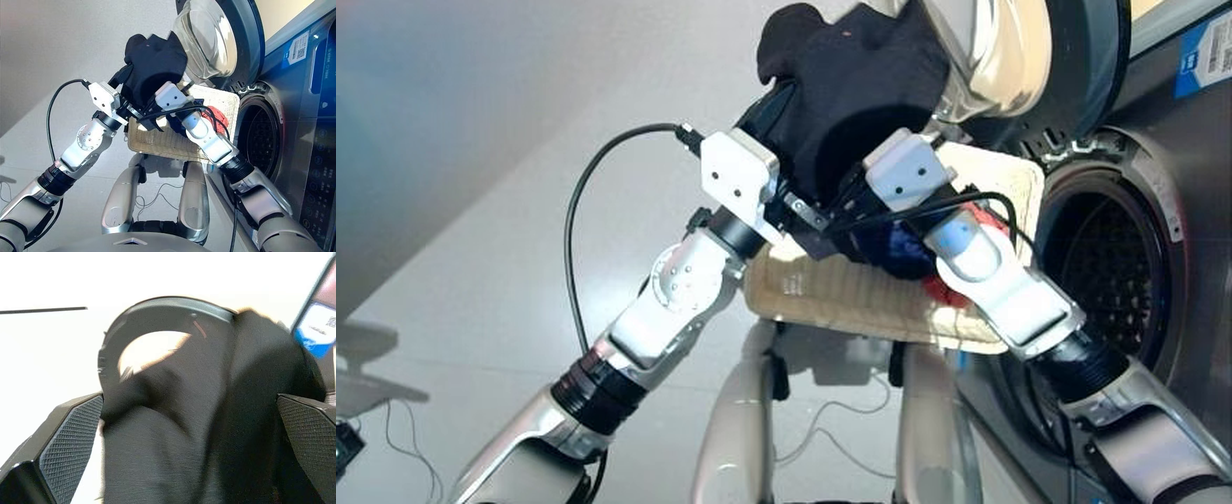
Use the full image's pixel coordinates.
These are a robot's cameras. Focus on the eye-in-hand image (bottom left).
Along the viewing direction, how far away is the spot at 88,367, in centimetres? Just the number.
106.4
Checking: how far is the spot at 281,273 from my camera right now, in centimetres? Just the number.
35.3
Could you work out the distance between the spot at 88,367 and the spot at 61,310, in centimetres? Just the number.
69.8
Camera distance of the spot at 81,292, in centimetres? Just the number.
145.0
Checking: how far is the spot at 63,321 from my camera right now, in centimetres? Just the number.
138.4
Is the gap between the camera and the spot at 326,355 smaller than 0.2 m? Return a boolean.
False
